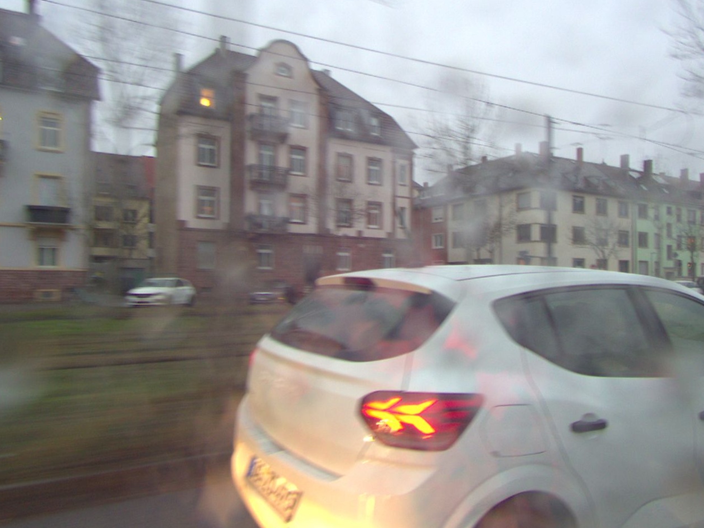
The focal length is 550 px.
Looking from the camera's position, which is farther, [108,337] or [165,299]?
[165,299]

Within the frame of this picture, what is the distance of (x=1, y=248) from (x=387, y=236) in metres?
26.7

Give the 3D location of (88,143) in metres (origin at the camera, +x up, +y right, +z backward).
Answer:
(7.14, -16.15, -33.64)

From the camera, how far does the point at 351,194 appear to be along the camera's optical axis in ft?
142

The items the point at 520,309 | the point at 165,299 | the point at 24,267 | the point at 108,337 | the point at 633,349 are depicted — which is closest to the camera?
the point at 520,309

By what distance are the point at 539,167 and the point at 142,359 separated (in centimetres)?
2142

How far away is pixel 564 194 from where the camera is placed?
184ft

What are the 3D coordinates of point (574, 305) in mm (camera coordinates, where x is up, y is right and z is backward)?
(-178, 994, -2449)

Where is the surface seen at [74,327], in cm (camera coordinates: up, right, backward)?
(-142, -648, -1277)

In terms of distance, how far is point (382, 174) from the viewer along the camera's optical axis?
44792 millimetres

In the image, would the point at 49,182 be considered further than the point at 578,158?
No

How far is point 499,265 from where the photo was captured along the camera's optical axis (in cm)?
5746

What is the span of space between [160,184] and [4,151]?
1109cm

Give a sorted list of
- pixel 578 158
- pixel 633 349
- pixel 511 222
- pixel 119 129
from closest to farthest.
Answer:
pixel 633 349
pixel 119 129
pixel 511 222
pixel 578 158

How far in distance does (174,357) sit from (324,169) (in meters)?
34.2

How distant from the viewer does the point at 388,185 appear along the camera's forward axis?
45.0 m

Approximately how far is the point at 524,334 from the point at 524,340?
11 centimetres

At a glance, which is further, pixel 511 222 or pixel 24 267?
pixel 511 222

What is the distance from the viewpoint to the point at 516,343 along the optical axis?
2.53 meters

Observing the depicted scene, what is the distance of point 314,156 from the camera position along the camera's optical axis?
4131 centimetres

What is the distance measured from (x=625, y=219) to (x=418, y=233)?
2339cm

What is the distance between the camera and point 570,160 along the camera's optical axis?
6344cm

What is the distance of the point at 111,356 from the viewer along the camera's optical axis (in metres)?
8.46
